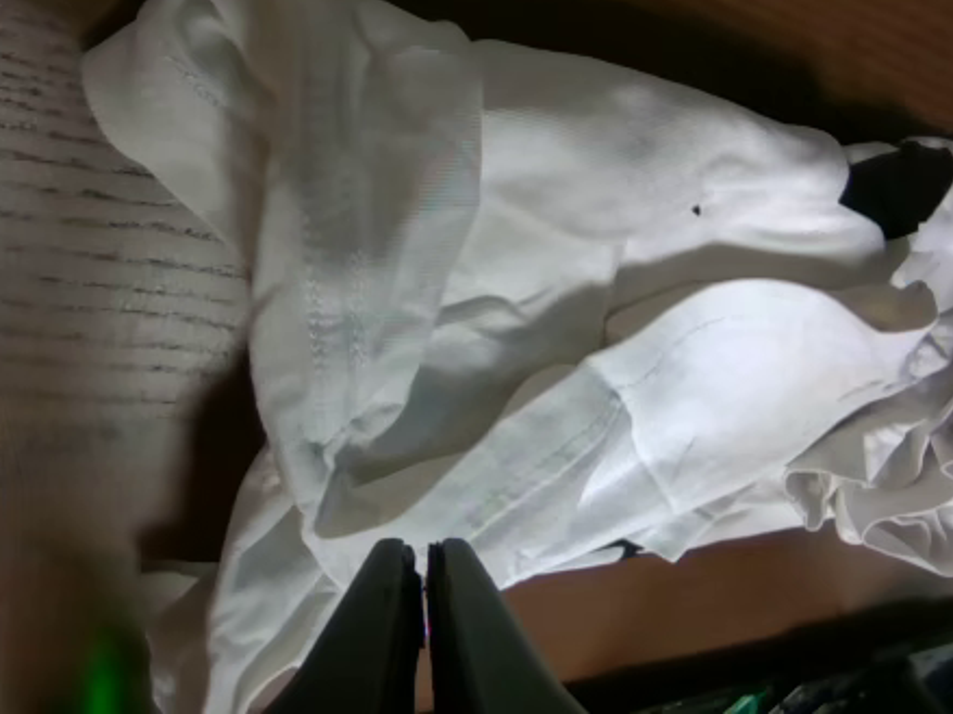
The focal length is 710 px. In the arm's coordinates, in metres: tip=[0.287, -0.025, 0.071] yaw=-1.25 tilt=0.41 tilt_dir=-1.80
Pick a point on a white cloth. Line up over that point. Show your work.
White cloth: at (600, 346)
Spot straight below the gripper: (338, 380)
Gap right in the picture ≈ 0.065 m
Gap up in the picture ≈ -0.020 m, after correcting for the viewing angle (in raw pixels, the point is above the landing spot)
Picture right, in the arm's axes = (cos(yaw), sin(yaw)) = (cos(-1.25), sin(-1.25)) = (0.315, -0.949)
Picture up, in the arm's axes = (-sin(yaw), cos(yaw)) = (0.949, 0.315)
Move = gap right × picture right + gap up × picture up = 0.065 × (0.315, -0.949) + (-0.020) × (0.949, 0.315) = (0.001, -0.068) m
New position = tip + move = (0.287, -0.025) + (0.001, -0.068) = (0.288, -0.093) m
Distance to move = √(0.001² + (-0.068)²) = 0.068 m
Lined up already (within 0.02 m)? 0.068 ≥ 0.02, so no
